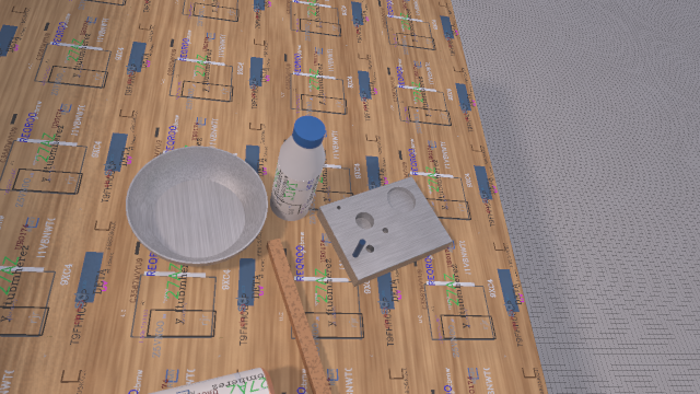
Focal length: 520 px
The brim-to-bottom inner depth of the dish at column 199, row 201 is 3.4 cm.
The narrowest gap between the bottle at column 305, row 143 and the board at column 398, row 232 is 1.0 cm.
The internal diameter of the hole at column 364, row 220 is 2.2 cm.
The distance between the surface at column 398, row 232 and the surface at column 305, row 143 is 17.2 cm.
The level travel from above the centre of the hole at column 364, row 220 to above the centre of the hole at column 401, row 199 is 5.8 cm.
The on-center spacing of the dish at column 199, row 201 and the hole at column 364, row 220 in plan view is 18.2 cm.
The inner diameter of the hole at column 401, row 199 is 3.6 cm.
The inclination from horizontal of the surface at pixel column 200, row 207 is 0 degrees.
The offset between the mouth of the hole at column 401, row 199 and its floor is 0.7 cm.
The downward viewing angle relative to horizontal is 55 degrees.
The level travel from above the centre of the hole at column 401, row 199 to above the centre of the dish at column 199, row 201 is 23.2 cm.
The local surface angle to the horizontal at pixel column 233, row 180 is 47 degrees.
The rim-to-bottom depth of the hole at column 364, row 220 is 1.3 cm.
